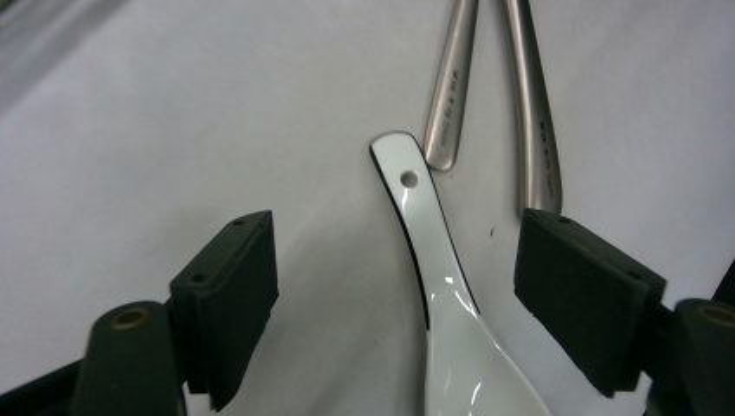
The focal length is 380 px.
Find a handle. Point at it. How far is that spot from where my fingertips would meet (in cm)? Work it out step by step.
Where the fingertips would meet: pixel (399, 233), depth: about 11.4 cm
Handle: pixel (449, 91), depth: about 14.1 cm
Ahead = object depth - fingertip depth = 14.1 - 11.4 = 2.7 cm
Right of the fingertips: about 2.1 cm
Down from the fingertips: about -5.2 cm
Straight-line distance = sqrt(ahead^2 + right^2 + down^2) = sqrt(2.7^2 + 2.1^2 + (-5.2)^2) = 6.2 cm
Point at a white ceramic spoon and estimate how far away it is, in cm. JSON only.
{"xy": [479, 385], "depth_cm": 12.2}
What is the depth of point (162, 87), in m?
0.129
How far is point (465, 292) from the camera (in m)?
0.123
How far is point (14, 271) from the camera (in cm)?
11.6
